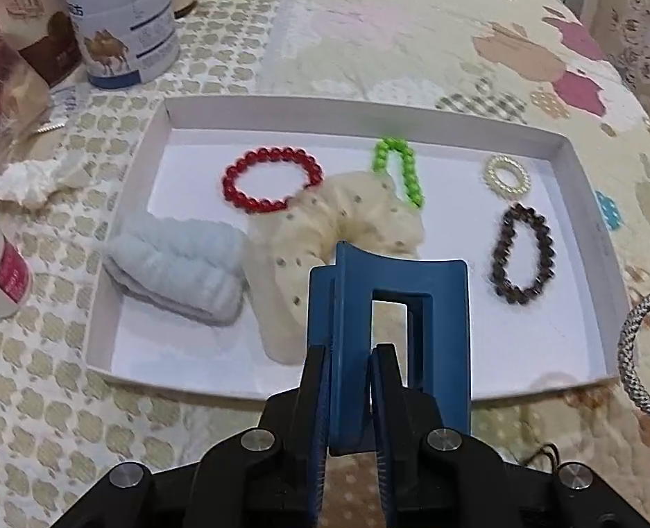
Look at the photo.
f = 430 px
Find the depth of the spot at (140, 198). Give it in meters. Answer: roughly 0.273 meters
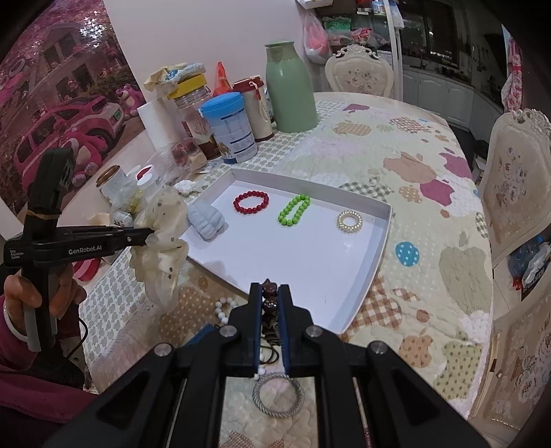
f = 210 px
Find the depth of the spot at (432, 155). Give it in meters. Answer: roughly 0.372 meters
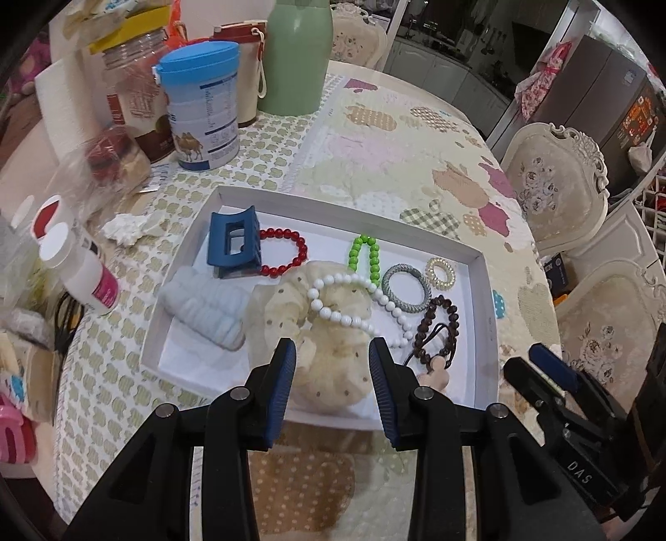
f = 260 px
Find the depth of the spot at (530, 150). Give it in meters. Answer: roughly 0.617 meters
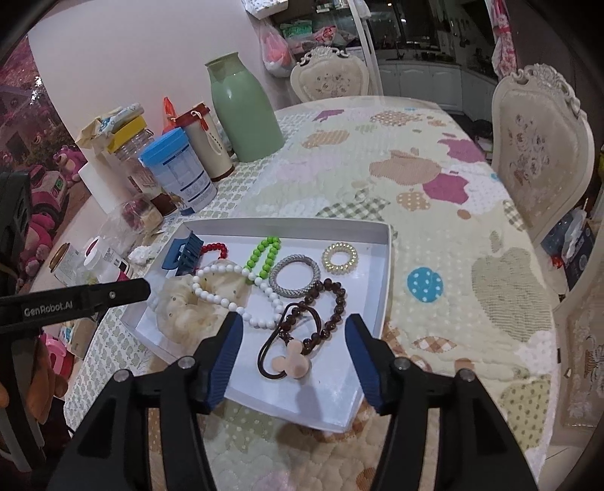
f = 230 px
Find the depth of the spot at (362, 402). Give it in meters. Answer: roughly 0.161 meters
